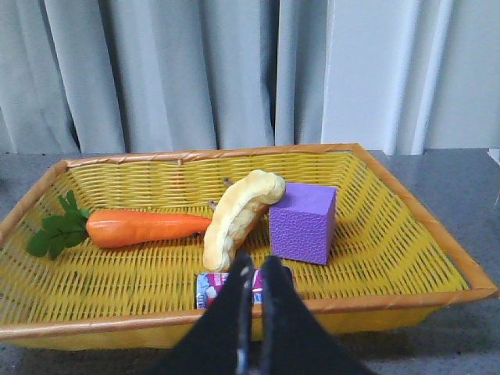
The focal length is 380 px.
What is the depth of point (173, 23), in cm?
58.5
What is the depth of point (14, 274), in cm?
33.7
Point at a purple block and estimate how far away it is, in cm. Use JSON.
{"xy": [302, 218], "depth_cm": 37.3}
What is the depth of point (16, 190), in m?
0.559
